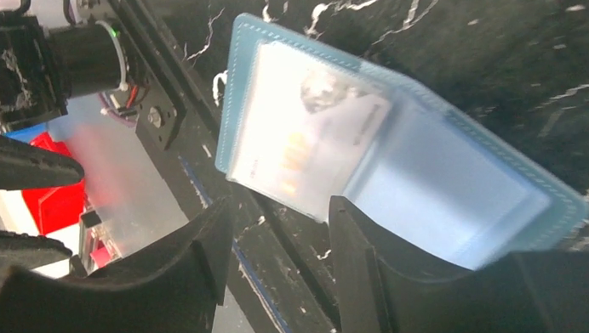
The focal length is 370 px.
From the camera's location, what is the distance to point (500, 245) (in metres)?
0.15

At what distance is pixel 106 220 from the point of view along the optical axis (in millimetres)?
662

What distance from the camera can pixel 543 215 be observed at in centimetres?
13.3

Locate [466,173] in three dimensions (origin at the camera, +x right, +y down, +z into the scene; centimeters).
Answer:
(6.7, 0.3, 14.6)

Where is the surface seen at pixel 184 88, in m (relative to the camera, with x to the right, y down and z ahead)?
(-0.091, -0.065, 0.302)

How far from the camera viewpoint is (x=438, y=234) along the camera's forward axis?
0.540 ft

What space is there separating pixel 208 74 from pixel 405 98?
161 millimetres

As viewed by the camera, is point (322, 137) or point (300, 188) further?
point (300, 188)

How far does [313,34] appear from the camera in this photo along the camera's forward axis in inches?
7.27

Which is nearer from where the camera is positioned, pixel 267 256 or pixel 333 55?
pixel 333 55

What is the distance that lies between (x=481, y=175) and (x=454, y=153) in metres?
0.01

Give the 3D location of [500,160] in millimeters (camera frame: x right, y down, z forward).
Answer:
(77, -2, 139)

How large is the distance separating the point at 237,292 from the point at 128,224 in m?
0.29

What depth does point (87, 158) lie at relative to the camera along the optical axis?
605 mm

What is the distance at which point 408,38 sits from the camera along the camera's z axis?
15.1cm

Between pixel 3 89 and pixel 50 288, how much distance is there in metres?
0.29

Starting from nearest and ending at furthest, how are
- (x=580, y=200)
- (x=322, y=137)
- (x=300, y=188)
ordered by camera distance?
1. (x=580, y=200)
2. (x=322, y=137)
3. (x=300, y=188)

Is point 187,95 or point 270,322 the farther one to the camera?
point 270,322

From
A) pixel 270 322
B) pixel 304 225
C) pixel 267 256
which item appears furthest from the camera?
pixel 270 322

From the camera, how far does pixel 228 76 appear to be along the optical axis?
0.18 metres

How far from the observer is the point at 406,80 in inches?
6.11

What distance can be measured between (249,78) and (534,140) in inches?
4.67

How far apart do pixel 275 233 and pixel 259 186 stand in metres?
0.08
